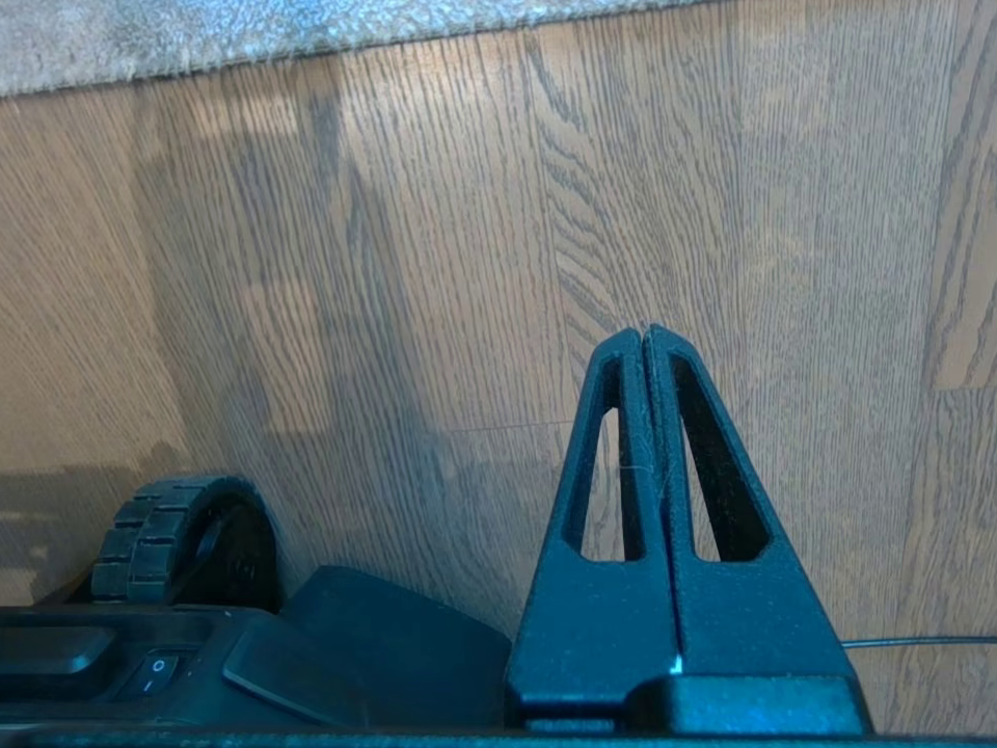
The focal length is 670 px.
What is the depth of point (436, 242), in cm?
45.5
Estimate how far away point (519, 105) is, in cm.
41.4
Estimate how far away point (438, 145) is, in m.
0.43
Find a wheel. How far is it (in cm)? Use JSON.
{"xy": [187, 543], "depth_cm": 45.5}
